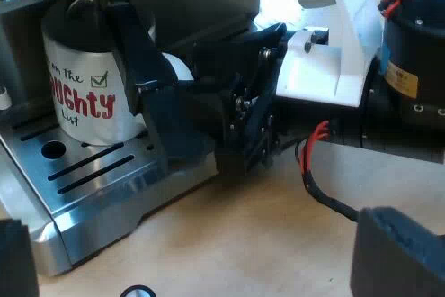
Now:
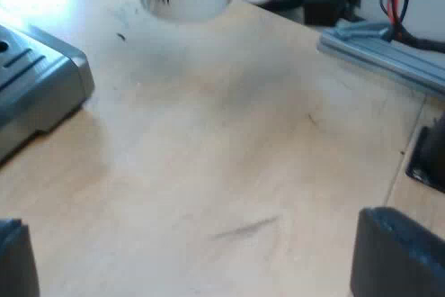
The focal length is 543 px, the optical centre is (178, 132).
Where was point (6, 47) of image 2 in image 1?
hidden
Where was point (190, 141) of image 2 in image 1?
[430, 190]
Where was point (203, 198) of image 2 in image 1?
hidden
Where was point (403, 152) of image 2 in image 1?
out of view
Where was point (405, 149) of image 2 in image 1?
out of view
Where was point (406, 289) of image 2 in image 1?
on the gripper
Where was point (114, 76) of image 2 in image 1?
hidden
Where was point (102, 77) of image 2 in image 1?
hidden
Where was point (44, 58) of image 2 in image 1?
hidden
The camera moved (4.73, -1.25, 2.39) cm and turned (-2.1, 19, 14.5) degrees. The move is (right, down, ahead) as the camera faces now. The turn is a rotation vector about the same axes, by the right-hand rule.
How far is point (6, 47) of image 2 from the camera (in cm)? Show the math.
Same point in image 1: hidden, so can't triangulate
Depth by eye ≈ 49.8 cm
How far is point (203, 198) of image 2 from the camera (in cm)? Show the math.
Same point in image 1: hidden, so can't triangulate
Depth by eye ≈ 47.6 cm
